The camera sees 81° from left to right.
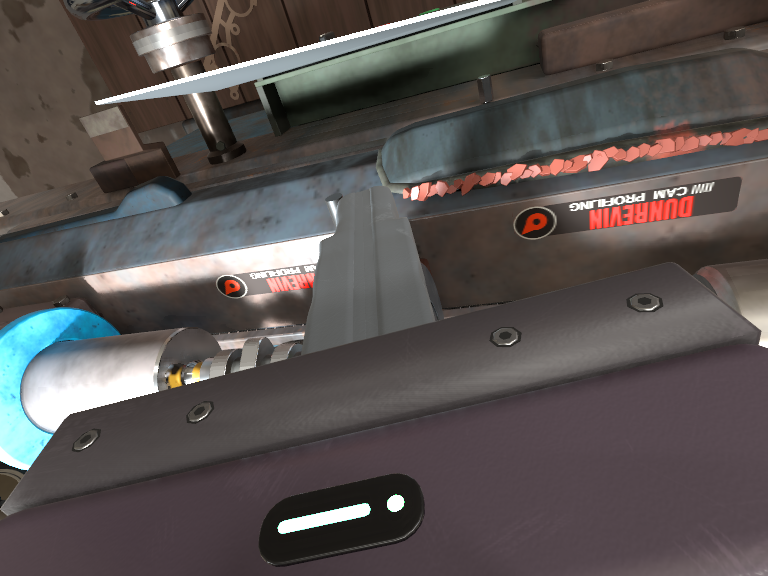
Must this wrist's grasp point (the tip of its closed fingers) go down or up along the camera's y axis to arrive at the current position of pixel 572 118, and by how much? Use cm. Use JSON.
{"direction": "up", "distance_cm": 7.3}

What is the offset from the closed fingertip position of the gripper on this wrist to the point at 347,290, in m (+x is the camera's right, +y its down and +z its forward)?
(-0.004, 0.029, -0.069)

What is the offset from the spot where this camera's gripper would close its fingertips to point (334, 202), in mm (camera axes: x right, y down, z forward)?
(-16, -9, 14)

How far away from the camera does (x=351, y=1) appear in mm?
898

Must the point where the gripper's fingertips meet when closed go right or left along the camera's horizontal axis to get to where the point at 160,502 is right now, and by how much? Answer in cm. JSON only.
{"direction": "left", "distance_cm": 2.4}

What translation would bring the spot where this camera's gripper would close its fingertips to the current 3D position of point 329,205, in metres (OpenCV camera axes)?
(-0.019, -0.008, 0.015)

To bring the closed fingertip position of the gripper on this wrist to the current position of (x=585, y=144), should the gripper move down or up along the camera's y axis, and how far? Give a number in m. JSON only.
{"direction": "up", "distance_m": 0.056}

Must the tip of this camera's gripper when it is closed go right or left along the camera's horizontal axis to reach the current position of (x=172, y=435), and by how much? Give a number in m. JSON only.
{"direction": "left", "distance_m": 0.028}

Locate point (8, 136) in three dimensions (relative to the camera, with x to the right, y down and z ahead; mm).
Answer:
(-1095, -442, 1321)

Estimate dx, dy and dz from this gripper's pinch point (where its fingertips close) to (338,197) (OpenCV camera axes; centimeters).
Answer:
(-1.5, -1.1, 1.5)

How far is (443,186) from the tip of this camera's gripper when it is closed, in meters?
0.11

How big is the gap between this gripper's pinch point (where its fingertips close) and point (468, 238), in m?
0.12

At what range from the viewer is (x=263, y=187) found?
0.35 m

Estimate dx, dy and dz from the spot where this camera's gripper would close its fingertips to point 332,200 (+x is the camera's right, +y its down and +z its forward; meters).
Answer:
(-0.017, -0.010, 0.014)

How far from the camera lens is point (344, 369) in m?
0.07

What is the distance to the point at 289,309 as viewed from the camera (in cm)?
35.5

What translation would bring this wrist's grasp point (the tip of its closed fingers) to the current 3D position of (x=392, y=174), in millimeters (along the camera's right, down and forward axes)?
(11, -48, 122)
